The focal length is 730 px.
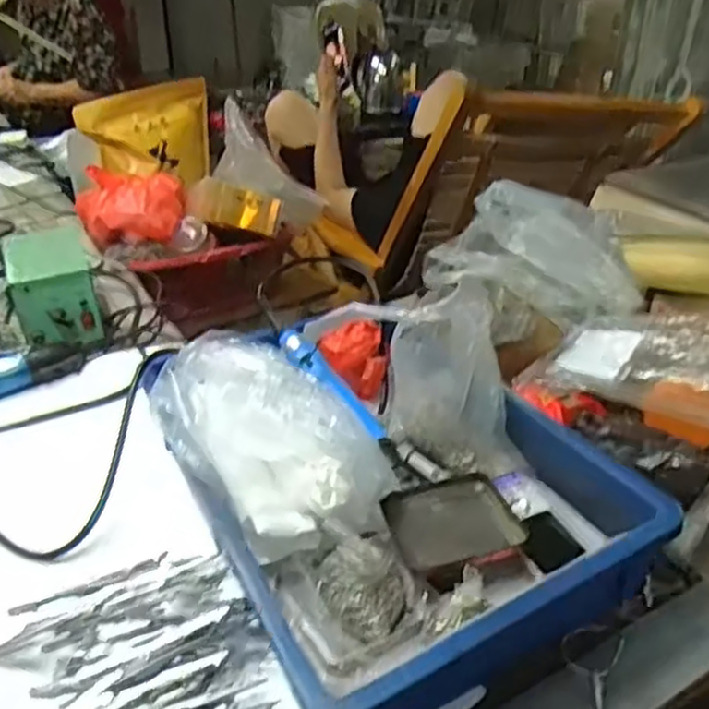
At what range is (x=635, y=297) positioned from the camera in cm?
85.3

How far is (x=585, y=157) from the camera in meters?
1.482

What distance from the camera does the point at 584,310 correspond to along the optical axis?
2.954ft

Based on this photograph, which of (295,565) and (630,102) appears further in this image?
(630,102)

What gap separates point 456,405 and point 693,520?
0.217m

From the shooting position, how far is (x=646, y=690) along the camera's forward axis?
1.613 feet

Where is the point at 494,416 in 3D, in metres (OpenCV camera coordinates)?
(0.121, 0.054, 0.633)

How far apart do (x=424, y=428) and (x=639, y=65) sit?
4.325 feet

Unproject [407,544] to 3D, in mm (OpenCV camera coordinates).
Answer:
(43, 153, 592)

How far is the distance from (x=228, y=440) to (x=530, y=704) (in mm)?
286

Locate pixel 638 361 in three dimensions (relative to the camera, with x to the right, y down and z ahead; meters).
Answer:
(0.292, 0.007, 0.752)

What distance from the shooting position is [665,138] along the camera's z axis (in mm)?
1422

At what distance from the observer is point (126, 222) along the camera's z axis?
1.107 metres

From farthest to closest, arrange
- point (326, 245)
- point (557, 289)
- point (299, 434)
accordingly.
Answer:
point (326, 245) > point (557, 289) > point (299, 434)

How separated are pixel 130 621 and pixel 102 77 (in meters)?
2.345

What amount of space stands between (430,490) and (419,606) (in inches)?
4.65

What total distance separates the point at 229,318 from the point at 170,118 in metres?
0.367

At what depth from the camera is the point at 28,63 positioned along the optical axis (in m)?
2.446

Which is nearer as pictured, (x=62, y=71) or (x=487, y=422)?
(x=487, y=422)

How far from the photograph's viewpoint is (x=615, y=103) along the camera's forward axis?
1.431 m

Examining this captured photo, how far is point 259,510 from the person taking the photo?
0.553 m

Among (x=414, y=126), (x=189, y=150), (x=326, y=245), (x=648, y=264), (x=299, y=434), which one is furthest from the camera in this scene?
(x=414, y=126)

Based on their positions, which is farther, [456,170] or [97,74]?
[97,74]
